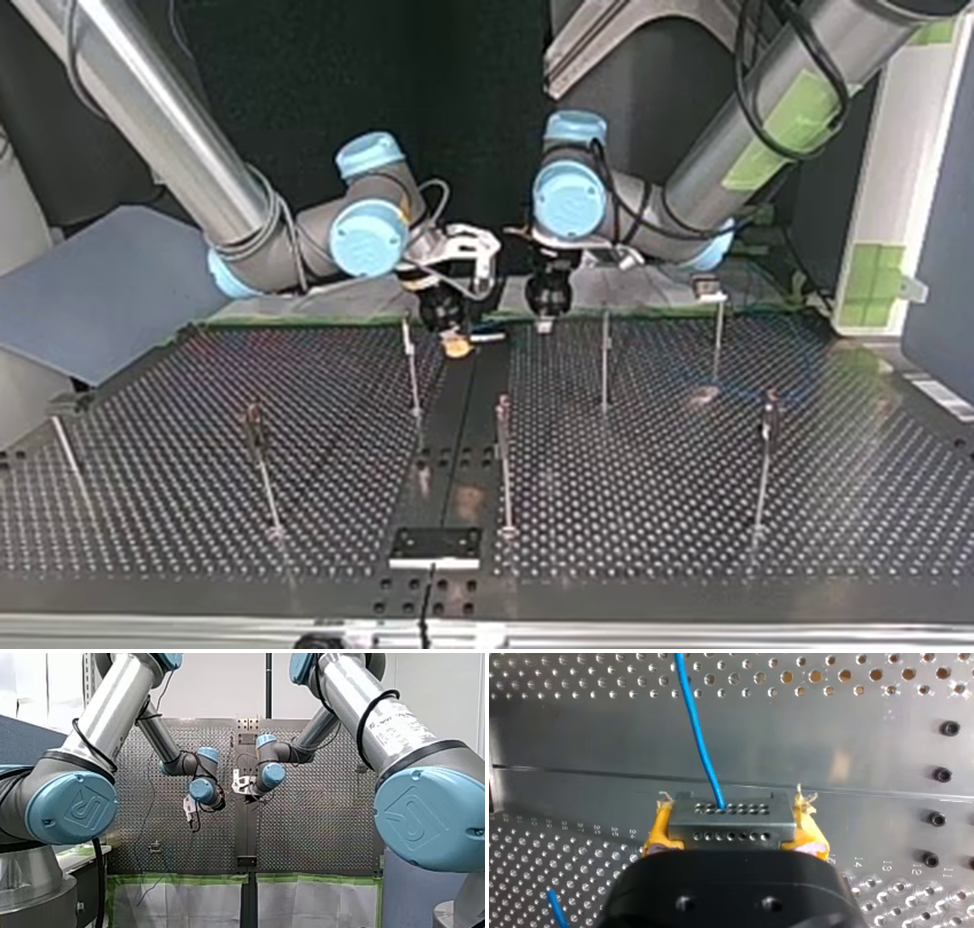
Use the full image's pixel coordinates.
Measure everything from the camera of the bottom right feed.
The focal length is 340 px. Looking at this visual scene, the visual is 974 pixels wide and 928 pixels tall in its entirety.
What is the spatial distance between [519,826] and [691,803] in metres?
0.33

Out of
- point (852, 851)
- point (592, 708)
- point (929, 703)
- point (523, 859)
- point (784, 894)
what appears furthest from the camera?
point (523, 859)

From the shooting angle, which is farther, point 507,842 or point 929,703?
point 507,842

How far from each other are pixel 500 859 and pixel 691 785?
0.26 metres

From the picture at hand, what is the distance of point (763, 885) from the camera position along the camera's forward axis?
7.7 centimetres

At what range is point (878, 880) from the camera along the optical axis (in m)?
0.26

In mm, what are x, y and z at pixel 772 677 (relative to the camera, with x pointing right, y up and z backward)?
(31, 86, -252)

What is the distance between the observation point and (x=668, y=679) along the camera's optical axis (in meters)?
0.28

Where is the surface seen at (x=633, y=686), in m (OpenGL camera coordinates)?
(-0.081, 0.092, -0.289)

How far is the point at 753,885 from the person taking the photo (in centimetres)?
7.7

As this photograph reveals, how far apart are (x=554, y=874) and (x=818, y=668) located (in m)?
0.33

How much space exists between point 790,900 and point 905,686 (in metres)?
0.21

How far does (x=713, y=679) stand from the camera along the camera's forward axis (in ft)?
0.88

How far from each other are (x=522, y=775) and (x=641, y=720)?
0.16m

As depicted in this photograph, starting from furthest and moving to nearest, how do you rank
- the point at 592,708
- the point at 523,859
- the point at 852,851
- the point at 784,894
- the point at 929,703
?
the point at 523,859
the point at 592,708
the point at 852,851
the point at 929,703
the point at 784,894

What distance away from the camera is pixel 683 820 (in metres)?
0.11

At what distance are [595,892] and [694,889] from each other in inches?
12.51

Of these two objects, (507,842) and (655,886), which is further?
(507,842)

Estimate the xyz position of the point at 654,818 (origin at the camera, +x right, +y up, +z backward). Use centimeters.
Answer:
(-6.9, -2.2, -31.2)

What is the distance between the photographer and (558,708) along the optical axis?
31.9cm

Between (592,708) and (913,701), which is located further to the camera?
(592,708)

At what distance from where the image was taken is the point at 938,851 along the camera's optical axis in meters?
0.24

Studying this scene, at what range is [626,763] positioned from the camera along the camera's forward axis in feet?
1.01
